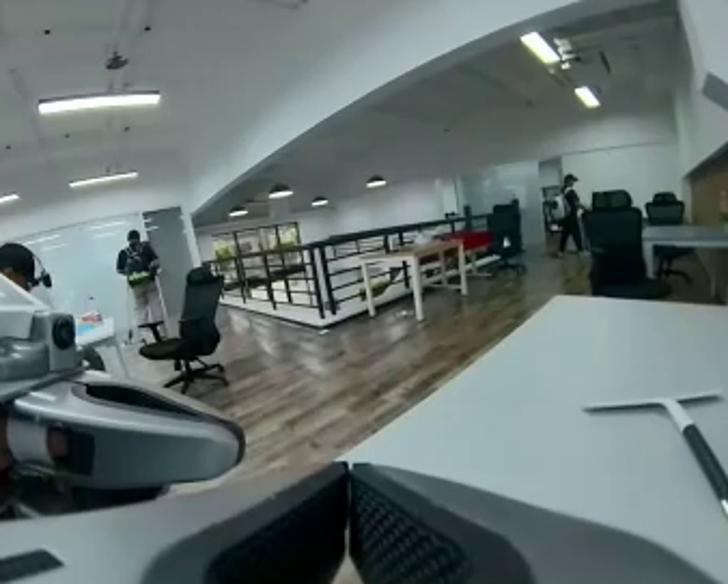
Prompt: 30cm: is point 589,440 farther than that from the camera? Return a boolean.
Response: True

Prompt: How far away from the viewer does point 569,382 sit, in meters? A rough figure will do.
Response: 0.54m

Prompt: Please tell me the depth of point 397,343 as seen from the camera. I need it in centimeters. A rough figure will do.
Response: 302cm

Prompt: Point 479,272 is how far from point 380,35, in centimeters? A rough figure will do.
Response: 408cm

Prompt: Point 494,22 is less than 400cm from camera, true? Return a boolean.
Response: True

